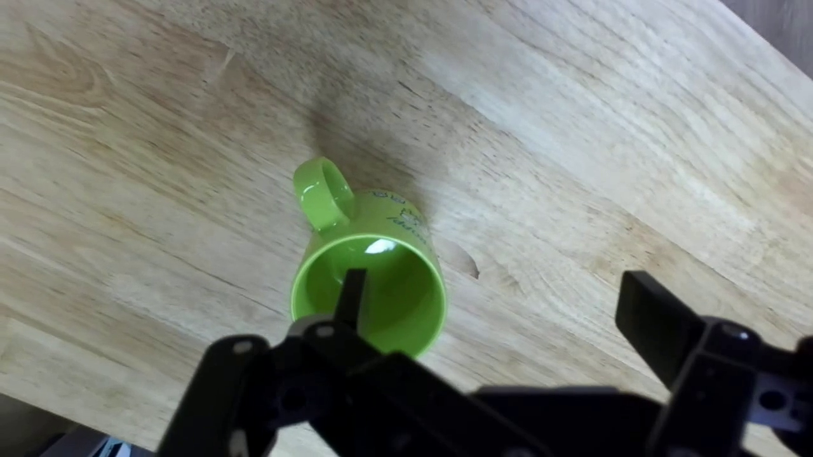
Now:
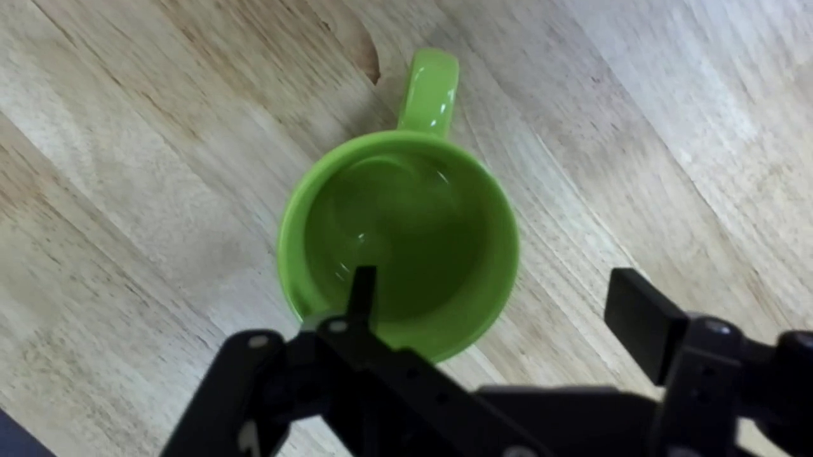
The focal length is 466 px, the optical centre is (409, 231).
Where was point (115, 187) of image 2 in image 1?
hidden
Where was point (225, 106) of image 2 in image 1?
hidden
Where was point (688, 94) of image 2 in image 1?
[698, 216]
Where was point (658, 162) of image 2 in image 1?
[685, 264]
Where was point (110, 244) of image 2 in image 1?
hidden
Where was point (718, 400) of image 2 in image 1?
on the gripper
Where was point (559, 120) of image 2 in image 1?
[608, 260]
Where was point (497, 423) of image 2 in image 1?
on the gripper
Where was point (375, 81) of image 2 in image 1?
[476, 277]
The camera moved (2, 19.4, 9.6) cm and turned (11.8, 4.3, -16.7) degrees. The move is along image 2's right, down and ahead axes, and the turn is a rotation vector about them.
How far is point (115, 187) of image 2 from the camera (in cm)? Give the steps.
Match in image 1: hidden, so can't triangulate
Depth ≈ 24.6 cm
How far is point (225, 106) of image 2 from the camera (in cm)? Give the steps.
Match in image 1: hidden, so can't triangulate
Depth ≈ 24.2 cm
